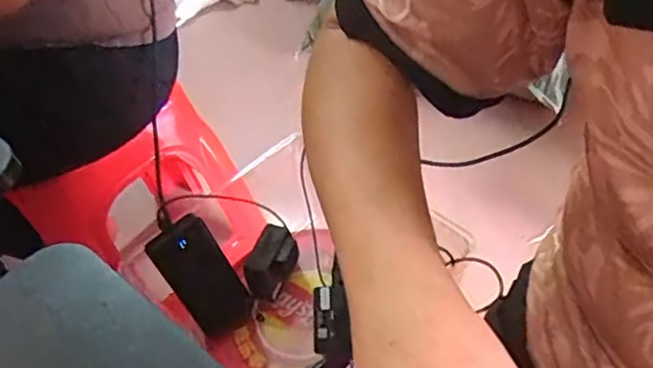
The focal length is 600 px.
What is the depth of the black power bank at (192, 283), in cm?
74.7
